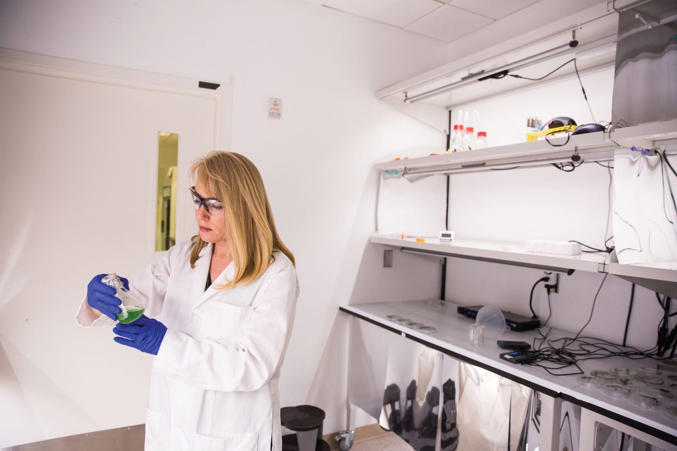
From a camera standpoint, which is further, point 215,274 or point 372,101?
point 372,101

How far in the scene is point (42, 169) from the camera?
6.36ft

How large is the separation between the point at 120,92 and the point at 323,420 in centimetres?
207

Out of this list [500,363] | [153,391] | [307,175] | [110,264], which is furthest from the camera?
[307,175]

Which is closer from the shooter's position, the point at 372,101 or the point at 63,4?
the point at 63,4

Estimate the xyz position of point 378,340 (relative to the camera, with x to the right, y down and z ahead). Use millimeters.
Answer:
(218, 627, 2361)

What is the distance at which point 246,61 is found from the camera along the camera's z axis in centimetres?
229

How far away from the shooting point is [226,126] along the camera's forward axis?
224cm

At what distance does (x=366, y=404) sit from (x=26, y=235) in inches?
74.1

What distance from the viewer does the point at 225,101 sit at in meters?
2.23

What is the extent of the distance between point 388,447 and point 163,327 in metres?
1.86

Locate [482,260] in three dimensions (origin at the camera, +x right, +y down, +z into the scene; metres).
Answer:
(0.67, 0.16, 2.03)

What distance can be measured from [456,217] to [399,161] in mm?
675

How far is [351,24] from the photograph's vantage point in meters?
2.58

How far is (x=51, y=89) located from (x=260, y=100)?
3.12 feet

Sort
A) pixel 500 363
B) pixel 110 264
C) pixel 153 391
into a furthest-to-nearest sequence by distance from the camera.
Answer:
1. pixel 110 264
2. pixel 500 363
3. pixel 153 391

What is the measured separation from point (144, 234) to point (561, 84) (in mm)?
2251

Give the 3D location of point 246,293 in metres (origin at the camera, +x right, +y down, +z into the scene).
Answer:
(-0.29, 0.22, 1.37)

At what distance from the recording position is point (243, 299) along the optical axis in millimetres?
1364

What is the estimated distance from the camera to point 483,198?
106 inches

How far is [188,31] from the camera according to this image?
2.14 meters

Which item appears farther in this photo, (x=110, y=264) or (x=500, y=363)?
(x=110, y=264)

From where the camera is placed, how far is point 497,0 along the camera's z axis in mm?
2340
